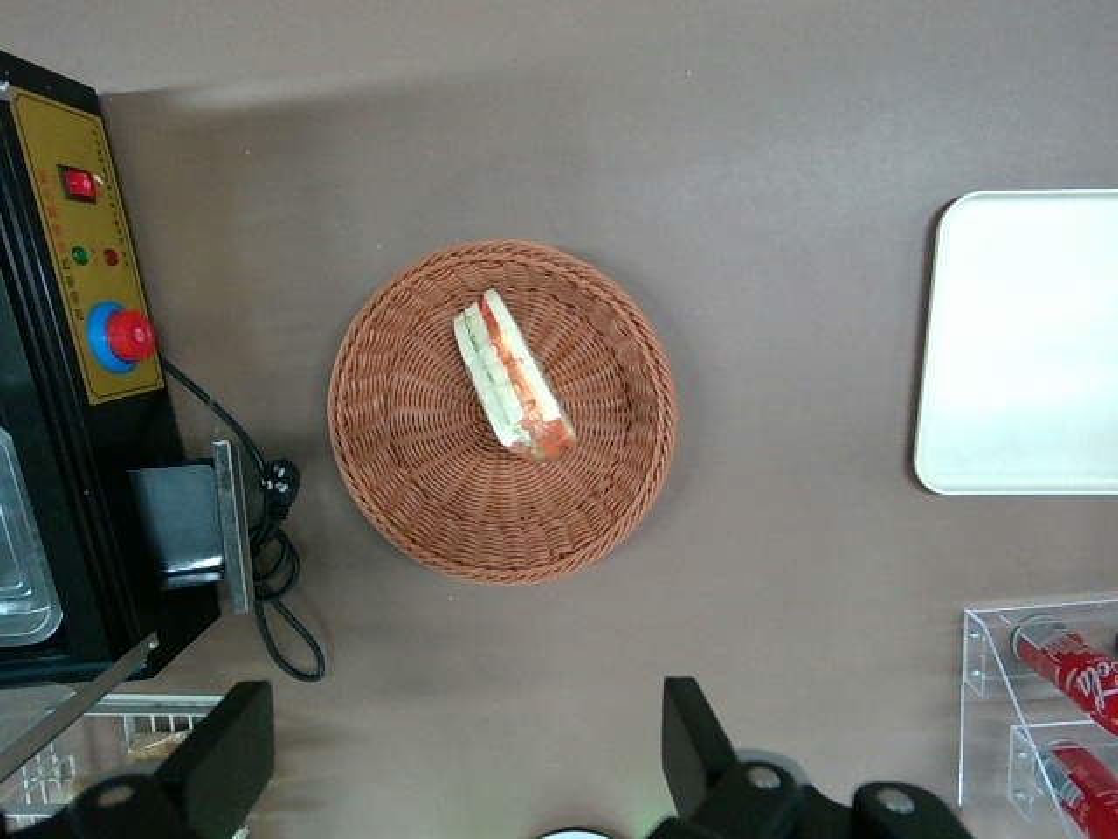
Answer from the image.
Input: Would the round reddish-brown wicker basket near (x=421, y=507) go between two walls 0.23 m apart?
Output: Nope.
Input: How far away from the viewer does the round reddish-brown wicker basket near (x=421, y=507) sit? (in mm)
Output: ~614 mm.
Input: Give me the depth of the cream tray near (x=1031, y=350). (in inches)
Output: ~23.4 in.
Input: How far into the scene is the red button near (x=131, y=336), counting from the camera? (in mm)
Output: ~548 mm.
